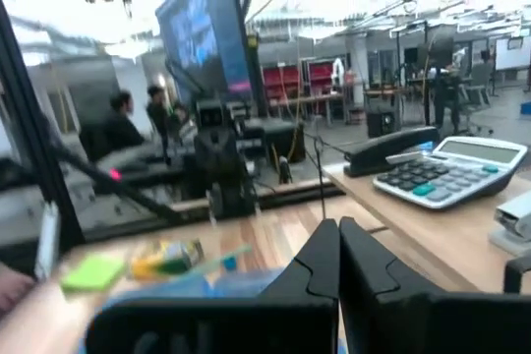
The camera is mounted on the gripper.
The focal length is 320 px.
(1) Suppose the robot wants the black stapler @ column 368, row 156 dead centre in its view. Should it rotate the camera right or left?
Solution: right
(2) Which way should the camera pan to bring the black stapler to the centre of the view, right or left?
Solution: right
